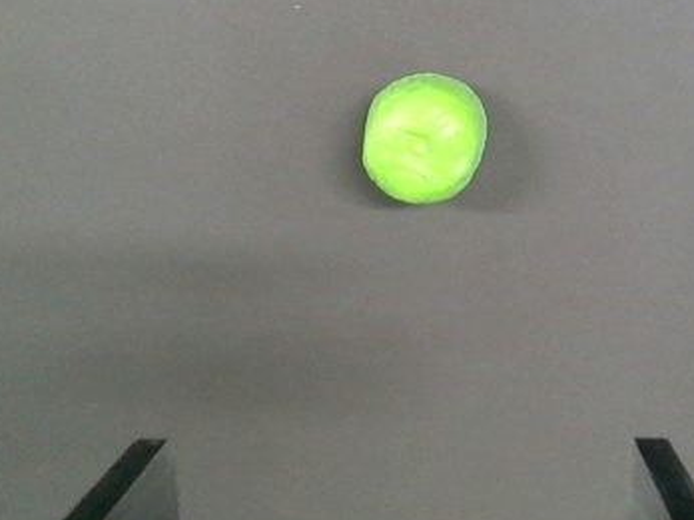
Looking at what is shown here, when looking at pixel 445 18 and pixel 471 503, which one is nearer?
pixel 445 18

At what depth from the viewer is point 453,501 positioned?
1.786 feet

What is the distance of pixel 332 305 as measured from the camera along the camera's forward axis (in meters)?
0.516

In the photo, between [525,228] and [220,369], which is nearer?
[525,228]

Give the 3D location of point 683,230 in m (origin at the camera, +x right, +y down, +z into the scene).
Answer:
(0.213, -0.018, 0.469)

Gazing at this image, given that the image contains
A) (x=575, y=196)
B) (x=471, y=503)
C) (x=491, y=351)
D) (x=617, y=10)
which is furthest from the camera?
(x=471, y=503)

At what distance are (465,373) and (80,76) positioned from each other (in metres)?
0.311

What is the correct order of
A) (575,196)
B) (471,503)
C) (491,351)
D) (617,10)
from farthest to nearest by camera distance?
(471,503)
(491,351)
(575,196)
(617,10)

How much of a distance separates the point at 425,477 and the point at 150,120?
0.985ft

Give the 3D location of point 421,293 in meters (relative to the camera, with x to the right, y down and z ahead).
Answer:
(0.050, 0.022, 0.504)

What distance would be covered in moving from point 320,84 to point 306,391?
206mm

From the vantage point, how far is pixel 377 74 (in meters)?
0.468

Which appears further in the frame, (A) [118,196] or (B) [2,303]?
(B) [2,303]

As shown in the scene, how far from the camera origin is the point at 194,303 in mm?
529

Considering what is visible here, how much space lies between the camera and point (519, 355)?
0.507 m

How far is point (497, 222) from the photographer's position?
484 millimetres

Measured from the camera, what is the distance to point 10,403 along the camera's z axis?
1.867 ft

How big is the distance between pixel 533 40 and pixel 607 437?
269mm

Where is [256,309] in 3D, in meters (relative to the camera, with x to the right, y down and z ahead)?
(-0.058, 0.032, 0.524)

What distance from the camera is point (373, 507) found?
1.818ft

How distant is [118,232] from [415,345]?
0.680ft

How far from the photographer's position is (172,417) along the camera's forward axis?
0.555 m

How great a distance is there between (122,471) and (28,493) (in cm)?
49.4
